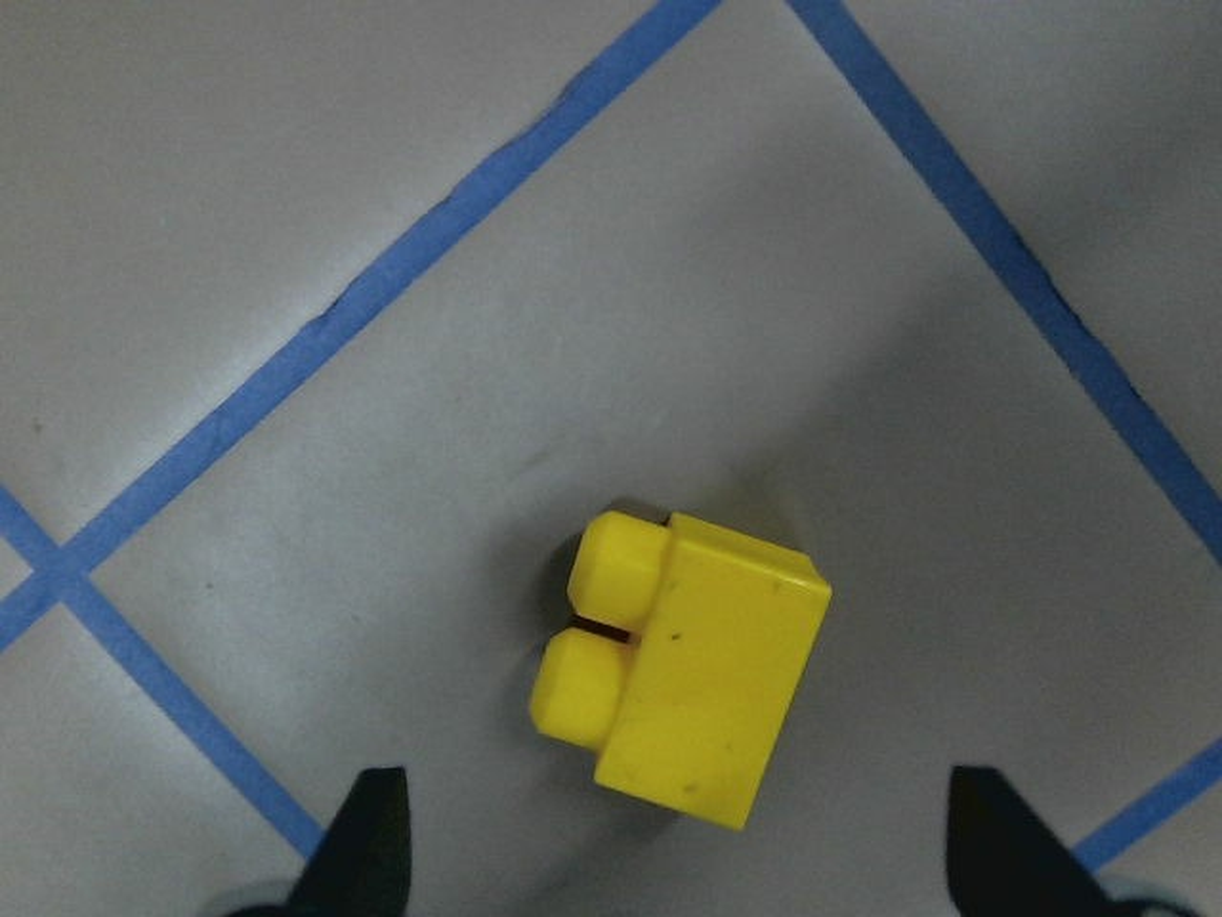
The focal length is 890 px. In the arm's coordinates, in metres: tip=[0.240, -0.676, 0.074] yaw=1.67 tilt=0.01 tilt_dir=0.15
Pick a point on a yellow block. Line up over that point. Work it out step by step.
Yellow block: pixel (680, 705)
Spot straight below the gripper: (671, 691)
Offset right in the picture: about 0.002 m
Offset up in the picture: about -0.003 m
Picture right, in the arm's axes = (cos(yaw), sin(yaw)) = (cos(1.67), sin(1.67)) = (-0.099, 0.995)
Picture up, in the arm's axes = (-sin(yaw), cos(yaw)) = (-0.995, -0.099)
Move = offset right * picture right + offset up * picture up = 0.002 * (-0.099, 0.995) + (-0.003) * (-0.995, -0.099) = (0.003, 0.002) m
Target = tip + move = (0.240, -0.676) + (0.003, 0.002) = (0.243, -0.674) m
Distance to move = sqrt(0.003^2 + 0.002^2) = 0.004 m
Already lined up (within 0.02 m)? 0.004 < 0.02, so yes
